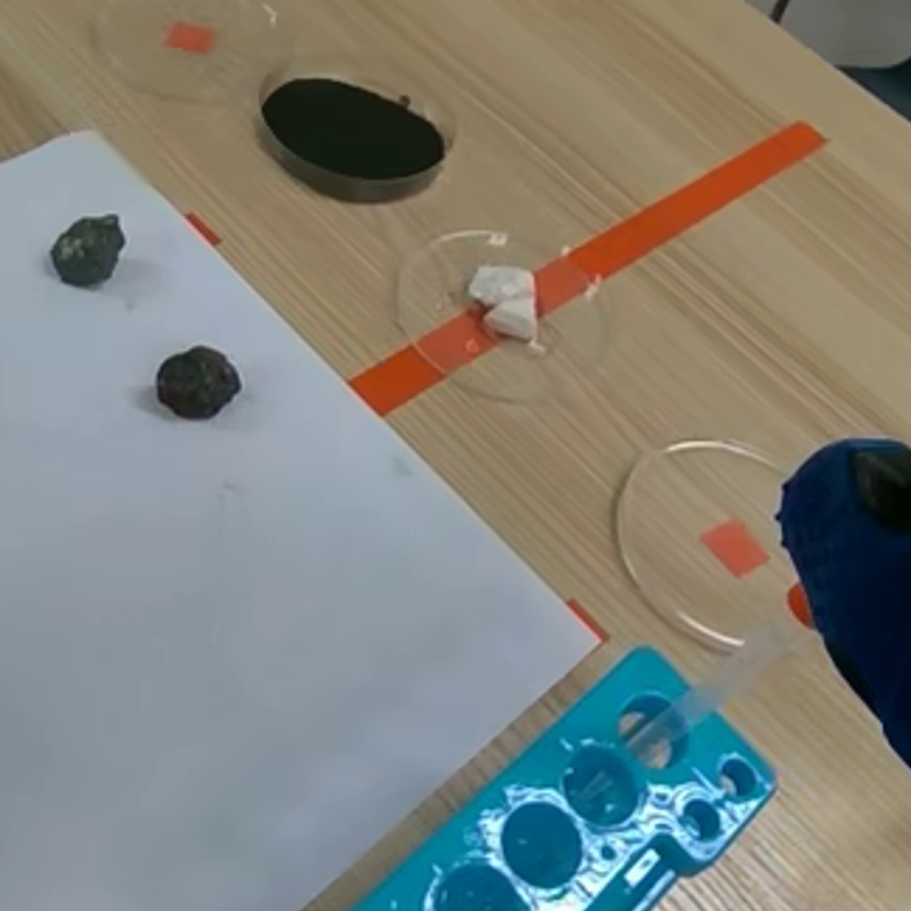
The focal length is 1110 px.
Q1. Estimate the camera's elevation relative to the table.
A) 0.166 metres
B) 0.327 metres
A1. B) 0.327 metres

